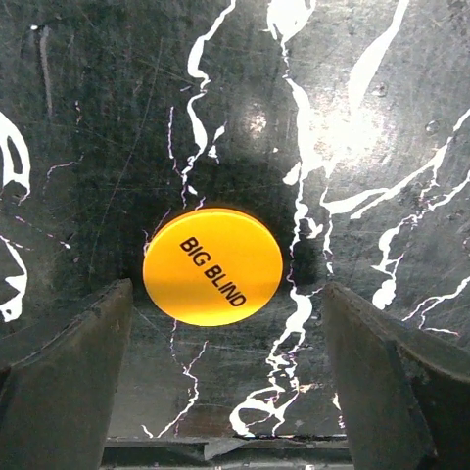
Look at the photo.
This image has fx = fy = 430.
Input: What's the straight-line gap from fingertip to the loose disc (centimeters)? Digits only.
Output: 1.2
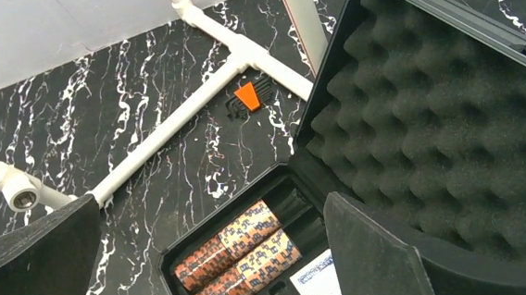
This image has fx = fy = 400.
Input: What's the straight-line gap from fingertip to the rolls at pixel (237, 257) (centimeters)? Digits only.
Output: 33.8
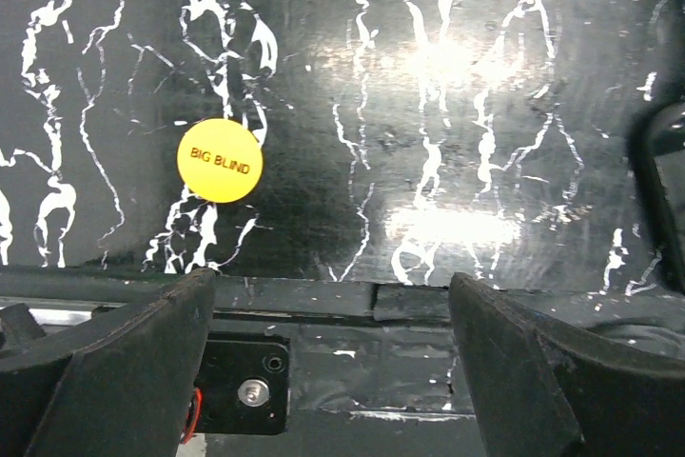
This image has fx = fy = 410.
Input: What's the straight-line gap from fingertip to the yellow disc (centimeters)? Digits only.
Output: 12.3
